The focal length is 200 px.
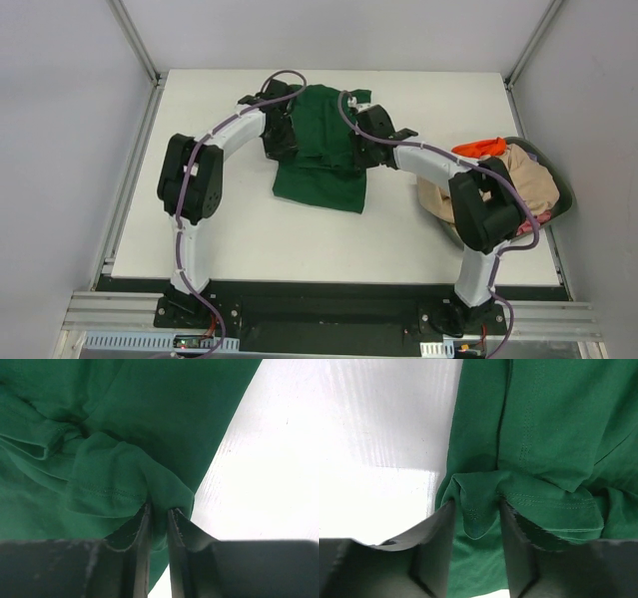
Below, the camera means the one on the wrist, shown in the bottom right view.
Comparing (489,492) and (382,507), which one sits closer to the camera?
(489,492)

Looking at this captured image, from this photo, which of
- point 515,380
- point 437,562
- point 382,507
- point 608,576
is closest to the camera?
point 608,576

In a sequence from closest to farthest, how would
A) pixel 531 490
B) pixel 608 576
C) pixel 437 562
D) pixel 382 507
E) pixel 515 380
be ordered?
pixel 608 576, pixel 437 562, pixel 515 380, pixel 531 490, pixel 382 507

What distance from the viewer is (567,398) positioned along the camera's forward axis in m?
0.14

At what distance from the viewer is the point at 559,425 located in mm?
143

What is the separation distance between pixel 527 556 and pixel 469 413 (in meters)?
0.10

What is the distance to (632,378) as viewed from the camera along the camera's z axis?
0.14 metres

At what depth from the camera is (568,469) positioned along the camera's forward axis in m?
0.16

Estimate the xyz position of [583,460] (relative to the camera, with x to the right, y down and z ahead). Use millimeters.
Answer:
(81, -14, 155)

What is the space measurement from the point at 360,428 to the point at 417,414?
0.04 m

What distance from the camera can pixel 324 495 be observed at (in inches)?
6.36

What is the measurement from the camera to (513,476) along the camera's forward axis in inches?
5.90

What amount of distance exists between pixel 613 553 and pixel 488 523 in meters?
0.11

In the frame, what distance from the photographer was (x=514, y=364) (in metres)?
0.12

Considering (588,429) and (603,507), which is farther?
(603,507)

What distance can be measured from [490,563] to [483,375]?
5.99 inches

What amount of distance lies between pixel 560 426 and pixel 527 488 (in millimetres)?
50

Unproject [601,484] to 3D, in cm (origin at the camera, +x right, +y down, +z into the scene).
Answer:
(11.5, 0.5, 18.8)

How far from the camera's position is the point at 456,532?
0.522 feet

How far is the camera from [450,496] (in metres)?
0.15

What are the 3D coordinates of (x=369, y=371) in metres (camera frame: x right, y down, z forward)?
(-0.066, -0.065, 0.122)

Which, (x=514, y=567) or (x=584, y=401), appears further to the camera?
(x=584, y=401)

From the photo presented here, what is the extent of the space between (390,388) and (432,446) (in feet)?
0.15
